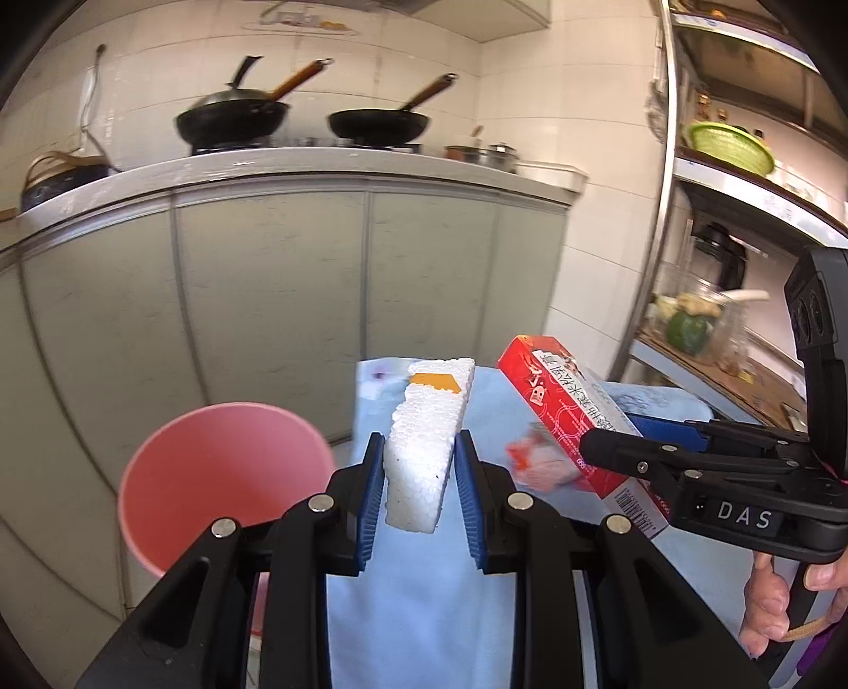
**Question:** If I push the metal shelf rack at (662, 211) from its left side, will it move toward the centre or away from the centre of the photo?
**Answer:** Away from the centre

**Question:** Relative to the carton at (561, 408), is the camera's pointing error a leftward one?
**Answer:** Yes

